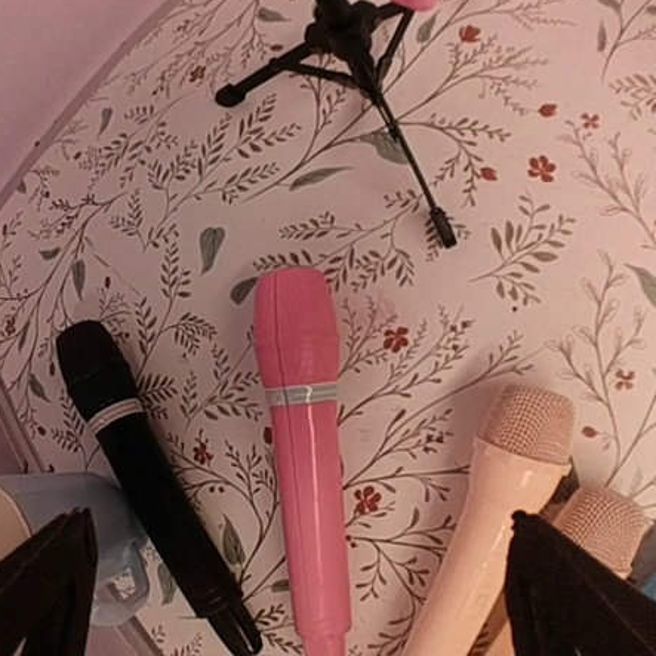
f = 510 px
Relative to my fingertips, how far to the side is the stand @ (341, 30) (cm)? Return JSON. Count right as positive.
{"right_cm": 2.1}
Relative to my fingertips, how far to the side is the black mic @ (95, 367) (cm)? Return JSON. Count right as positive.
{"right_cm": -12.6}
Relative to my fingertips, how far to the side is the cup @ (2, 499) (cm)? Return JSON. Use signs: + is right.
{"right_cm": -15.1}
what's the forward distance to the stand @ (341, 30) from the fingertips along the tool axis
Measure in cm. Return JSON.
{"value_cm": 20.0}
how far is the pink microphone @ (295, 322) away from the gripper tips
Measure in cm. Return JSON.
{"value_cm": 15.8}
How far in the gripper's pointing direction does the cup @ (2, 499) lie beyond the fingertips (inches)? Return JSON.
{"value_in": 3.4}
